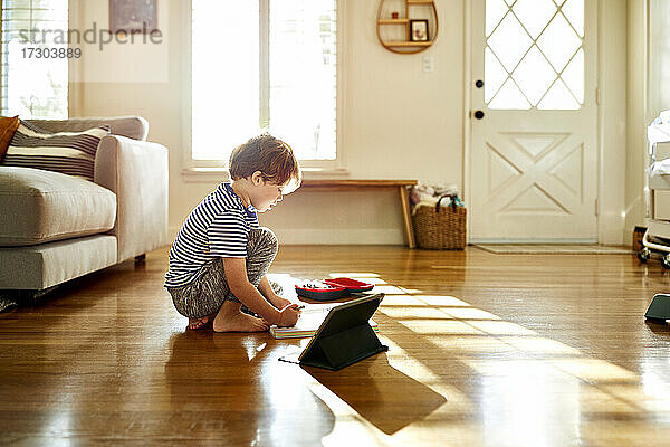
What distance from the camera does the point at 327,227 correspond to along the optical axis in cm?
505

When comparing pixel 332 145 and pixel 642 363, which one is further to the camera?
pixel 332 145

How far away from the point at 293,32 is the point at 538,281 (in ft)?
9.16

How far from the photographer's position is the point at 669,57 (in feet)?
14.3

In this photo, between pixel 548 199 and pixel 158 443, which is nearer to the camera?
pixel 158 443

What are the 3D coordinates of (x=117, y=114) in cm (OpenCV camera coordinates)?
(-156, -78, 500)

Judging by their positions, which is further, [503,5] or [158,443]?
[503,5]

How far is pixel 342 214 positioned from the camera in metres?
5.04

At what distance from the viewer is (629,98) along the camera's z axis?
16.6 feet

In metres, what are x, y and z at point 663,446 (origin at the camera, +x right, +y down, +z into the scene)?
(0.49, 0.33, 1.03)

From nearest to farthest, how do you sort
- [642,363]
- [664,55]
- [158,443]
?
[158,443]
[642,363]
[664,55]

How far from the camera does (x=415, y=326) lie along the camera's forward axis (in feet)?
6.51

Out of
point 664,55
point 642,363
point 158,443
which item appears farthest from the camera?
point 664,55

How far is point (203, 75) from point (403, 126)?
1478 mm

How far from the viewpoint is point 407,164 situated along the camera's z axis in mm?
5062

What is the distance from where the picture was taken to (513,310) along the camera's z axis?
88.7 inches

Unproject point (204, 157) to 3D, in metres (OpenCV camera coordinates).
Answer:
(-0.93, -0.47, 4.97)

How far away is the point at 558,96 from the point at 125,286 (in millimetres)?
3599

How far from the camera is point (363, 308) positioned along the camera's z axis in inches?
62.1

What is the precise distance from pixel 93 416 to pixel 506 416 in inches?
27.5

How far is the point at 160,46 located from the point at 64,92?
75 centimetres

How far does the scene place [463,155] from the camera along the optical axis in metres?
5.07

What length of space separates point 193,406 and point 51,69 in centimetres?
431
